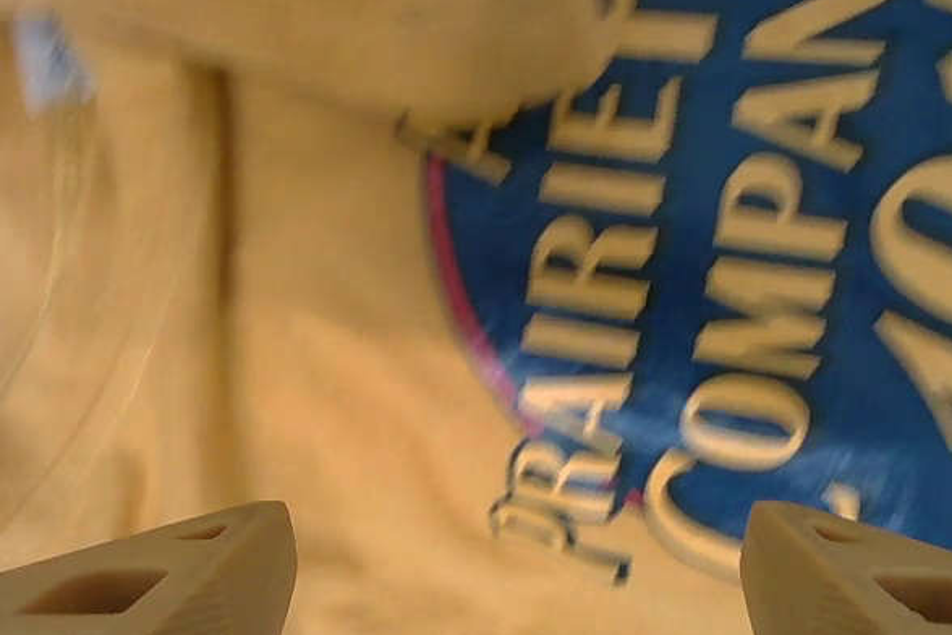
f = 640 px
How close are the fingertips to the t-shirt at (520,353), distance-wise?
Options: 27 millimeters | 46 millimeters
=> 46 millimeters
